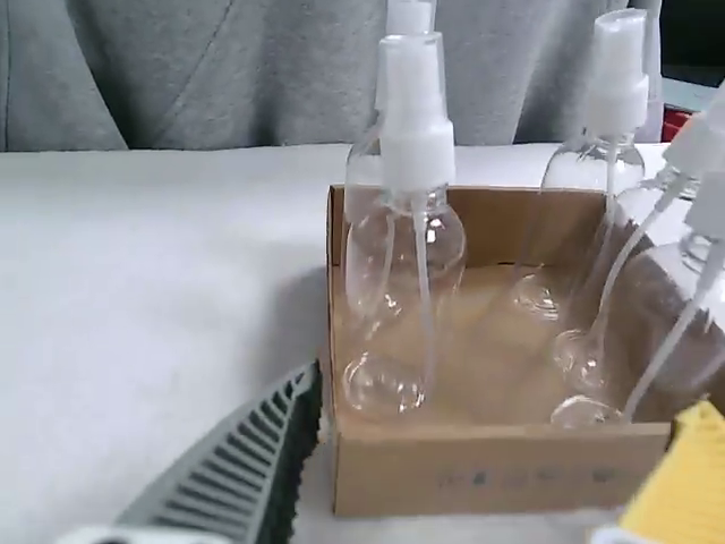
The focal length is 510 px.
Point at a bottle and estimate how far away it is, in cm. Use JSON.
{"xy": [386, 367], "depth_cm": 22.4}
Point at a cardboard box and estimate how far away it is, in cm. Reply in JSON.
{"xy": [482, 450], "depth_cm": 15.6}
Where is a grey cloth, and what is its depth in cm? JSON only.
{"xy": [102, 74], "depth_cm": 33.9}
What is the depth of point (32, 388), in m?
0.198
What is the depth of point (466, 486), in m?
0.169
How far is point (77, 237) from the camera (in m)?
0.265
